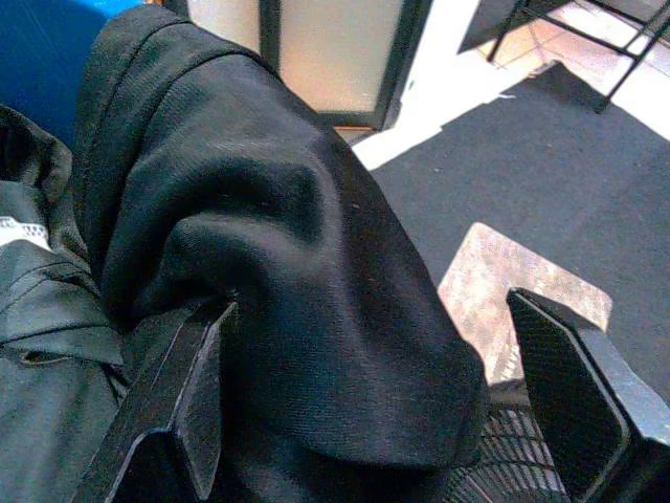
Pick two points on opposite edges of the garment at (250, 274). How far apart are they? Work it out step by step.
True span ≈ 9.9 cm
Edge pixels: (122, 352), (381, 195)
Apparent span = sqrt((381 - 122)^2 + (352 - 195)^2) = 303 px
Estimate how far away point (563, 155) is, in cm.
110.7
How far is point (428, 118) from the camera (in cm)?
111.2
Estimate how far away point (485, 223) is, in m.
0.960
